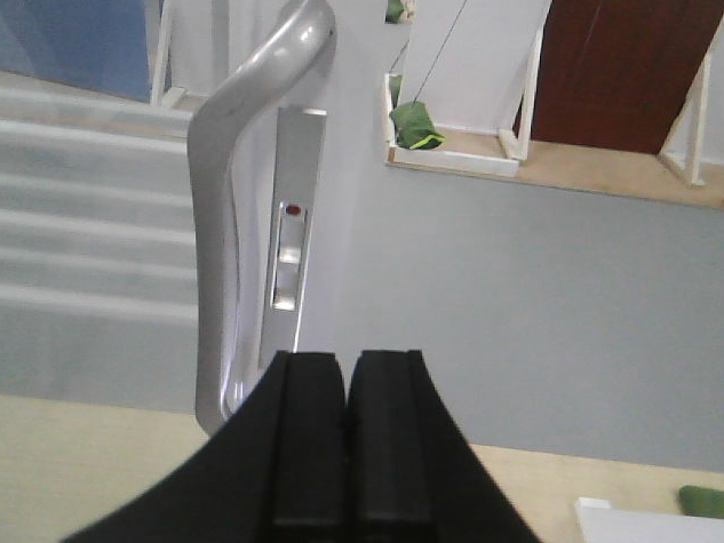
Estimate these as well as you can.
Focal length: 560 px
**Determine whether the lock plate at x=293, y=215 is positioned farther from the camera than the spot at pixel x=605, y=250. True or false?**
False

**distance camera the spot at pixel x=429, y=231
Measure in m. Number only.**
2.17

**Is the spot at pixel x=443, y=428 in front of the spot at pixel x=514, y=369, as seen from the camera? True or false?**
True

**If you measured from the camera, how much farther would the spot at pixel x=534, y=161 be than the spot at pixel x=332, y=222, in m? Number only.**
2.43

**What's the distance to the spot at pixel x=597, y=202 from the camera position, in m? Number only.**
2.52

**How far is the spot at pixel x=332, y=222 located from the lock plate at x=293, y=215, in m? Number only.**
0.03

